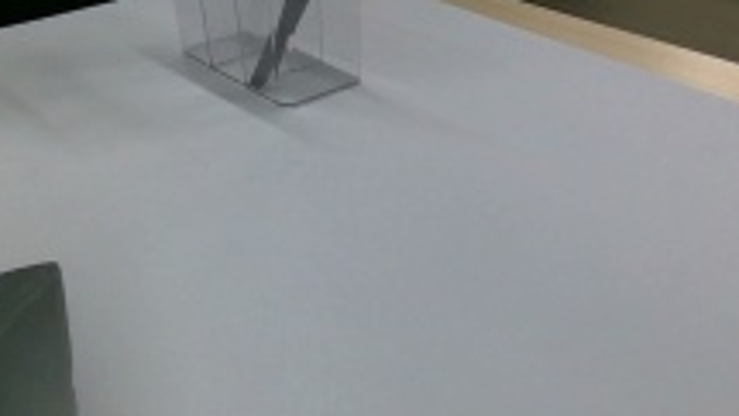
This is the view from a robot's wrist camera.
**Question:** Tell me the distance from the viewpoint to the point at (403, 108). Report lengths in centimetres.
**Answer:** 42.7 cm

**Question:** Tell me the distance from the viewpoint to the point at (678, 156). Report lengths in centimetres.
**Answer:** 37.1 cm

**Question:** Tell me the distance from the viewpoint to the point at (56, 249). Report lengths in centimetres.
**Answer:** 32.0 cm

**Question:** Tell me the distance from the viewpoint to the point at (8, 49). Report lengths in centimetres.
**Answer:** 53.7 cm

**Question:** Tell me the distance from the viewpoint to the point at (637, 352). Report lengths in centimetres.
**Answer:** 25.6 cm

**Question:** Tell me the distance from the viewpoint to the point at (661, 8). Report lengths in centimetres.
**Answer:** 159.4 cm

